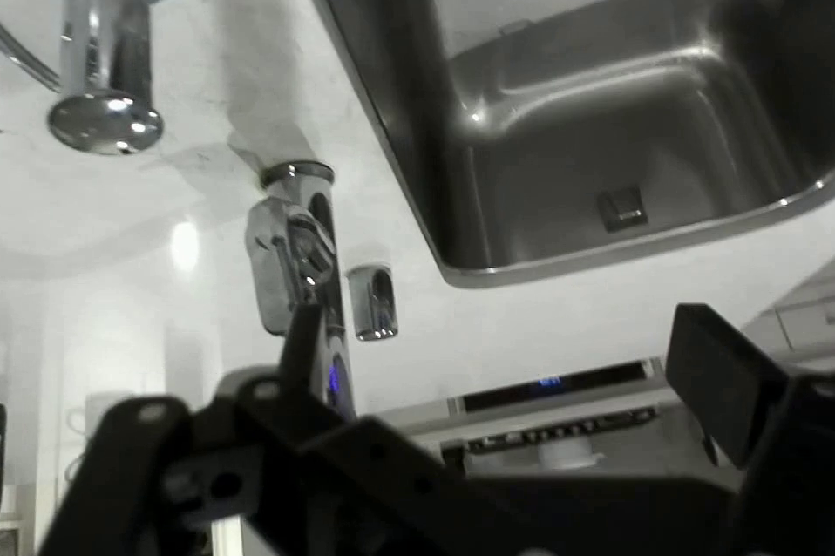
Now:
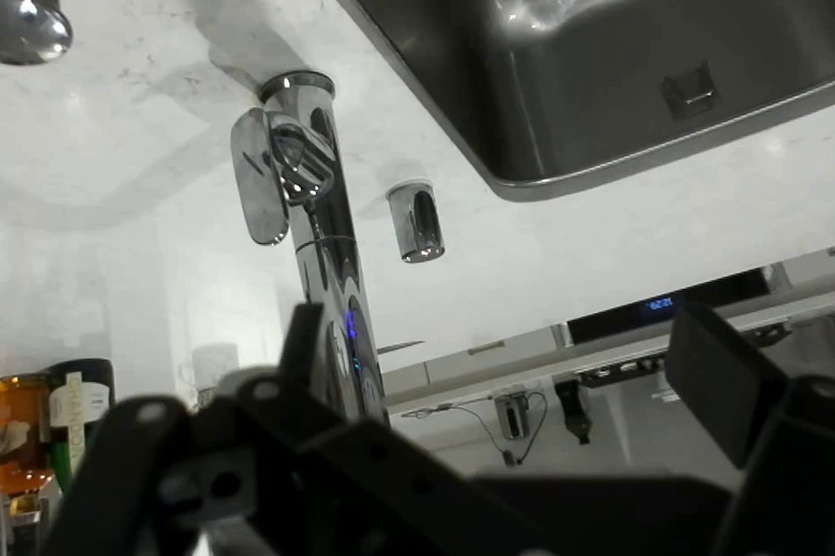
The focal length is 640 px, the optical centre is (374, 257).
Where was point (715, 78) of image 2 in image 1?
[644, 200]
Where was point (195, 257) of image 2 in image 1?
[141, 313]
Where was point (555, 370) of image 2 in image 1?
[445, 436]
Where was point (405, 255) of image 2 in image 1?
[359, 333]
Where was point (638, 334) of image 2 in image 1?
[528, 406]
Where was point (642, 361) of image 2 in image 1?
[527, 433]
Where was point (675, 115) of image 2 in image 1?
[608, 227]
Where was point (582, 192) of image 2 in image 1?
[520, 285]
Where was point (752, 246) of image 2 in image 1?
[640, 340]
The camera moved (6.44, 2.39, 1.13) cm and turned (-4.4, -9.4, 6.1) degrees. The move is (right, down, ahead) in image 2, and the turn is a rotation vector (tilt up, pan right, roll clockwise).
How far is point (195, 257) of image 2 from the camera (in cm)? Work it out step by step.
Match in image 1: (141, 313)
Lens distortion: small
Corrected for the turn = (141, 313) rotated by (4.4, 9.4, -6.1) degrees = (259, 280)
Disparity in x = 259 - 195 = 64 px
Pixels from centre = 259 - 374 = -115 px
Depth = (focal length * move right - pixels from centre * move ahead) / disparity = (640 * 6.44 - (-115) * 1.13) / 64 = (4121.6 - (-129.95)) / 64 = 4251.55 / 64 = 66.4 cm
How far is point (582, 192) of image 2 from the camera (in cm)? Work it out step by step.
Match in image 1: (520, 285)
Lens distortion: small
Corrected for the turn = (520, 285) rotated by (4.4, 9.4, -6.1) degrees = (635, 214)
Disparity in x = 635 - 582 = 53 px
Pixels from centre = 635 - 374 = 261 px
Depth = (focal length * move right - pixels from centre * move ahead) / disparity = (640 * 6.44 - 261 * 1.13) / 53 = (4121.6 - 294.93) / 53 = 3826.67 / 53 = 72.2 cm
